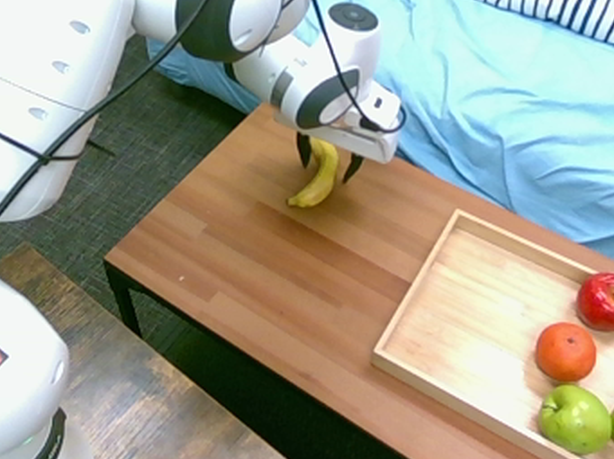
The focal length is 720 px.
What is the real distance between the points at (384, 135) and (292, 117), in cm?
18.7
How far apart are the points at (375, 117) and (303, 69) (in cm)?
16.6
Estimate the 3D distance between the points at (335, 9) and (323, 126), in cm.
15.8
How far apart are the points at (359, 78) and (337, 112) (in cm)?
5.5
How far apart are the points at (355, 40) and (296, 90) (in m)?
0.101
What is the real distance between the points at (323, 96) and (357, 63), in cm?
7.2
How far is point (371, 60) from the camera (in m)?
0.974
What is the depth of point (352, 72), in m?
0.952
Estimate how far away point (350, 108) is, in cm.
97.2
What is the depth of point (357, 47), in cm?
94.0
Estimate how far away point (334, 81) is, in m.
0.932
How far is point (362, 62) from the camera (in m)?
0.961
